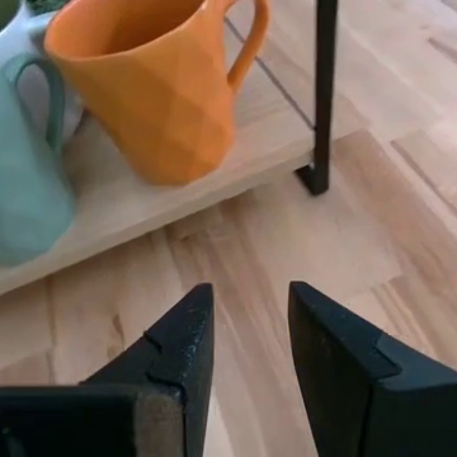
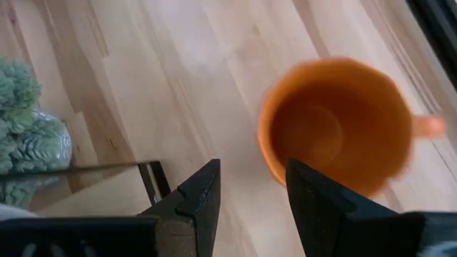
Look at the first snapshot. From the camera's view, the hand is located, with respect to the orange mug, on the right.
